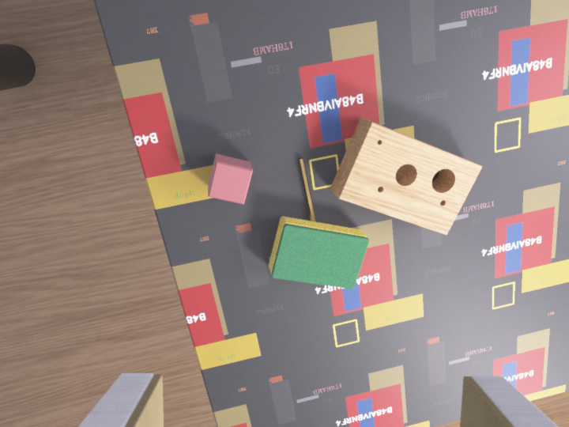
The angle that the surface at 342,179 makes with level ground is 89 deg.
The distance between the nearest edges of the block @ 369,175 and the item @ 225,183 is 0.093 m.
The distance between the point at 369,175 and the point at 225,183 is 0.145 m.
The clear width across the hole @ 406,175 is 0.023 m.
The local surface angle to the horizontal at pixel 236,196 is 0 deg.
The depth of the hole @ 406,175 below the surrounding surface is 0.024 m.
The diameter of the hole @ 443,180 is 0.026 m.
